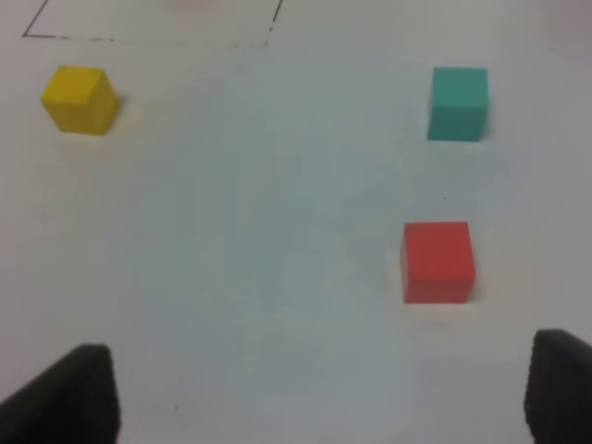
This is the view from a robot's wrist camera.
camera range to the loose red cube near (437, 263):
35.3 cm.
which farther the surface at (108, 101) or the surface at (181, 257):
The surface at (108, 101).
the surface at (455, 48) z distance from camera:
52.5 cm.
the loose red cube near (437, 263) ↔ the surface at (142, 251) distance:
21.0 cm.
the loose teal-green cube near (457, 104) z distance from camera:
42.5 cm.
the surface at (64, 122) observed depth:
47.4 cm.
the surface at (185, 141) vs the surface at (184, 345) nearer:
The surface at (184, 345).
